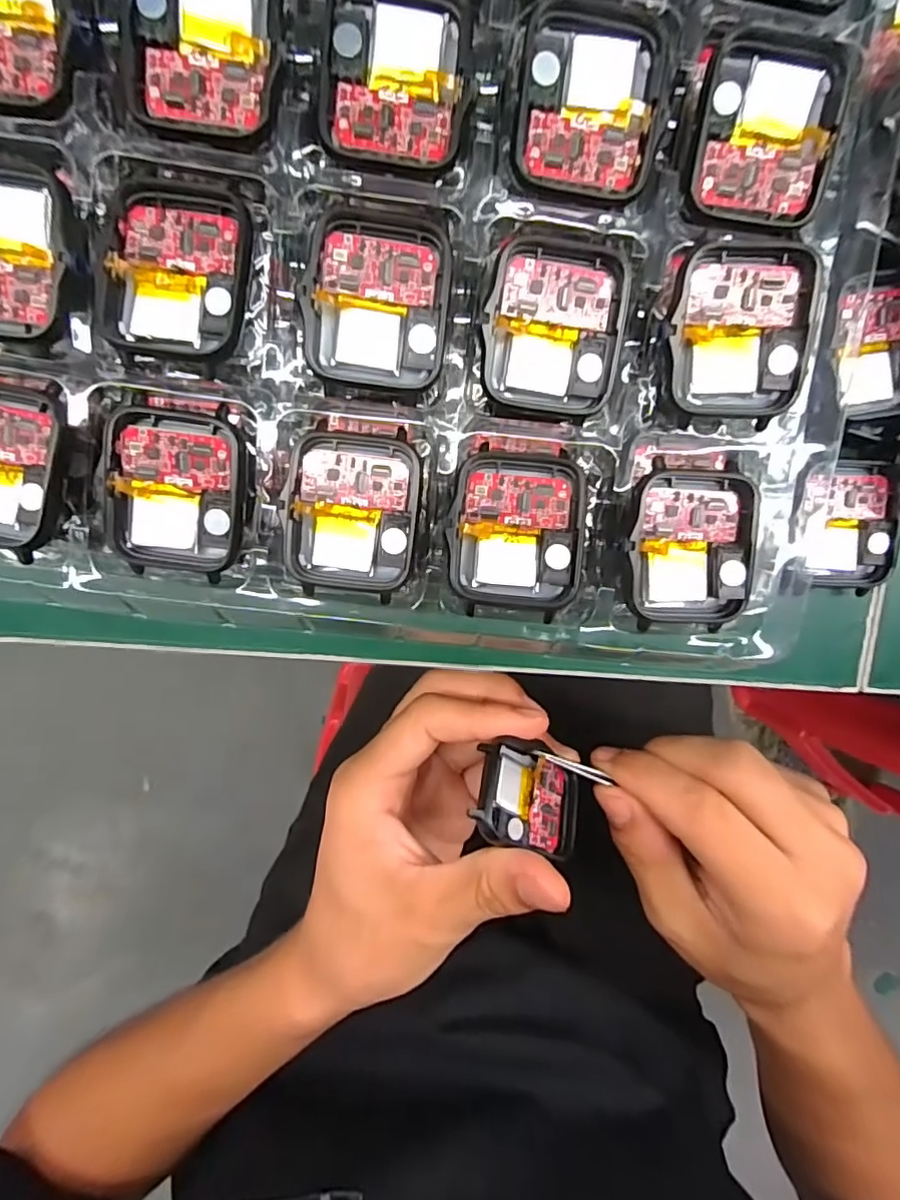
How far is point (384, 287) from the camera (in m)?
0.15
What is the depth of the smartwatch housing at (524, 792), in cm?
20.2
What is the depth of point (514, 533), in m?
0.16
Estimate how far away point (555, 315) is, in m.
0.15
